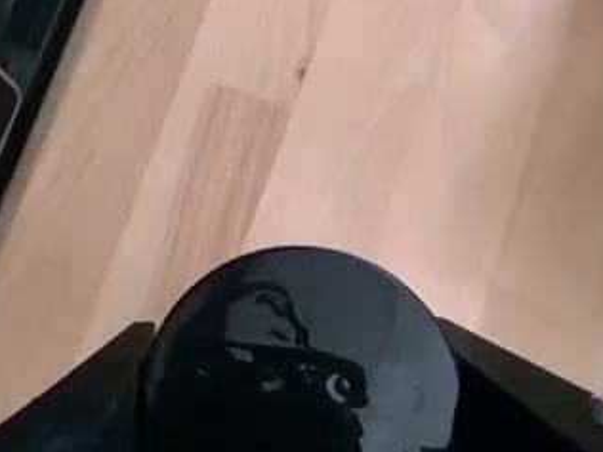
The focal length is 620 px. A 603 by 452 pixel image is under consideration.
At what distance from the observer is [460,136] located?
258mm

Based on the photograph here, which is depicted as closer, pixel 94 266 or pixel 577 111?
pixel 94 266

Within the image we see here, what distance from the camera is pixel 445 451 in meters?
0.08

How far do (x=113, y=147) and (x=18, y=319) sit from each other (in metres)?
0.08

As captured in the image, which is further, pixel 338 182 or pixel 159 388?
pixel 338 182

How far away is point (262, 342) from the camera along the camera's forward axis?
0.08 meters

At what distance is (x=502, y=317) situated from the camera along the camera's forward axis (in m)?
0.25

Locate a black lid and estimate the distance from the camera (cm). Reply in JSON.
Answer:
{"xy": [296, 409], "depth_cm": 8.0}

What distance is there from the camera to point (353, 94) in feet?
0.84

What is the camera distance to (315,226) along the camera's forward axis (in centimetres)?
24.5

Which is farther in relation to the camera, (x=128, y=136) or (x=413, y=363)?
(x=128, y=136)

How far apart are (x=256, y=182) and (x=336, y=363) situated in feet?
0.56

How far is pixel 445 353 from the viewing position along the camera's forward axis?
0.08m

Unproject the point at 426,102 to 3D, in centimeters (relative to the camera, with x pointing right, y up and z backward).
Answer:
(4.9, 5.0, -25.9)

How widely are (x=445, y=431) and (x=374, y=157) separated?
0.18 m

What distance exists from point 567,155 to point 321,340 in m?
0.21

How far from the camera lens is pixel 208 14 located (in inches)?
10.08

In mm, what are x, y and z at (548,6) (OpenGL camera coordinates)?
(100, 90, -271)
